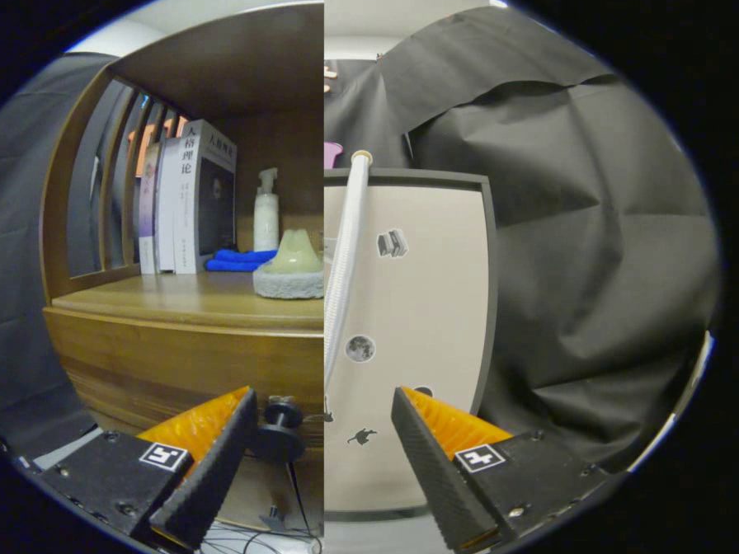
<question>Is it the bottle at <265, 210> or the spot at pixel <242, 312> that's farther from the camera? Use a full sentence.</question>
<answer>Of the bottle at <265, 210> and the spot at pixel <242, 312>, the one sitting further away is the bottle at <265, 210>.</answer>
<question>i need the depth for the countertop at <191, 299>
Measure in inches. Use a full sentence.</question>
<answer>In camera coordinates, the countertop at <191, 299> has a depth of 6 in.</answer>
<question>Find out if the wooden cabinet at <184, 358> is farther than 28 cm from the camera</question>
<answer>no</answer>
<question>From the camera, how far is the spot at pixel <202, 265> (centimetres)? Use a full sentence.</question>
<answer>From the viewpoint of this photo, the spot at pixel <202, 265> is 32 cm away.</answer>
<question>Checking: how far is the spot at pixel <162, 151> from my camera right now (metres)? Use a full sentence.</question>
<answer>The spot at pixel <162, 151> sits 0.26 m from the camera.</answer>
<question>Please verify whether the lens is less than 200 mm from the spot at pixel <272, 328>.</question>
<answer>yes</answer>
